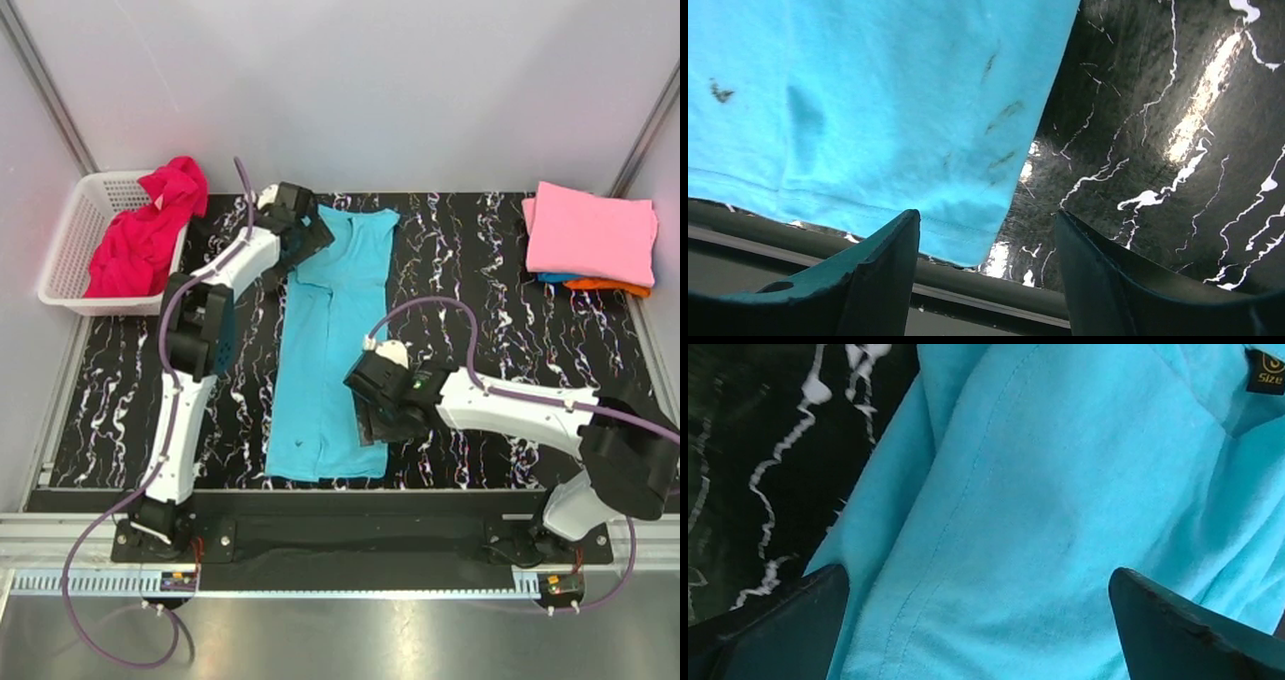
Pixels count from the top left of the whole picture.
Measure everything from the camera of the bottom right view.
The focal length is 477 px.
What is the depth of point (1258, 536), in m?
0.199
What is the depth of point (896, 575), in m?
0.152
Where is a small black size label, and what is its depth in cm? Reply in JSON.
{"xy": [1268, 371], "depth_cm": 19.3}
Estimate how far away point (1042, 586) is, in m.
0.173
